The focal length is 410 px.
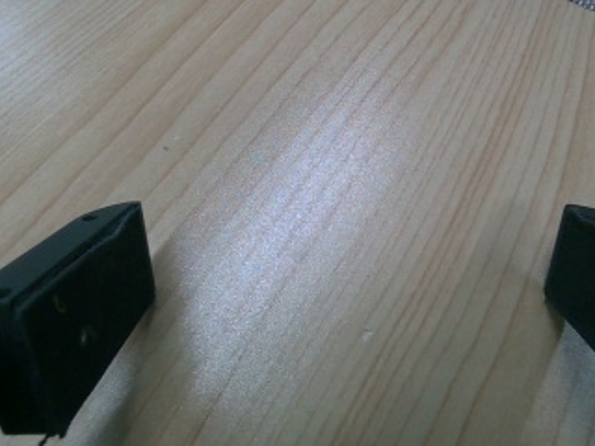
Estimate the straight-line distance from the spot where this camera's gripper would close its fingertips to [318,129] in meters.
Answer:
0.031

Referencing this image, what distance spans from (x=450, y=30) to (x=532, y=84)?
0.102 feet

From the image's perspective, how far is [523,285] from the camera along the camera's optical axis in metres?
0.095

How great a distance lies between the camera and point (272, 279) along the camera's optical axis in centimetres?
9.8

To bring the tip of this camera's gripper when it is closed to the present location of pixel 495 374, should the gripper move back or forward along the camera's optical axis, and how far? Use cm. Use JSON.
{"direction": "back", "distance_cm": 2.3}

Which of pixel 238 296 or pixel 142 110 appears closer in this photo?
pixel 238 296

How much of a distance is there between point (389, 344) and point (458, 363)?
0.016 metres

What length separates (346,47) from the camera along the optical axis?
12.6 cm

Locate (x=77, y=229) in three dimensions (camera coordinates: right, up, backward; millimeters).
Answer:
(-39, -1, -73)

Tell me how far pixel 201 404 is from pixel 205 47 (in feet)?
0.335

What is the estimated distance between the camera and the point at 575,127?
0.365 feet

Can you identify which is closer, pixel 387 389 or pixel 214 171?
pixel 387 389

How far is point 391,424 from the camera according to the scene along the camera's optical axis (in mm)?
85

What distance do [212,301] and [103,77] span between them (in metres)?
0.078

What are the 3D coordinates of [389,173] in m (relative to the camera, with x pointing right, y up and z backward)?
(0.025, 0.013, -0.108)

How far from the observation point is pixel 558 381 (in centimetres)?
8.6

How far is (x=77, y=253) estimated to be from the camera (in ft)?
0.219

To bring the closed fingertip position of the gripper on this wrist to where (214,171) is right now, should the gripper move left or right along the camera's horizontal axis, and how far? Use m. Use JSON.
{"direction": "left", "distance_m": 0.039}

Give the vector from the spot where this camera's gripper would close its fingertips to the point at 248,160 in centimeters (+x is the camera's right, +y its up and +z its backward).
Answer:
(-3.0, 1.9, -0.1)

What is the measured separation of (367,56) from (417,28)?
0.82 inches

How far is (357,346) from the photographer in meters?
0.092

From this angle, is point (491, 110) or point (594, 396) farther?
point (491, 110)

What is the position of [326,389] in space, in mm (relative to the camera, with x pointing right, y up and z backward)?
(6, -37, -88)

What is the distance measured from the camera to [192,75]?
124mm

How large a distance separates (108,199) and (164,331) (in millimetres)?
39
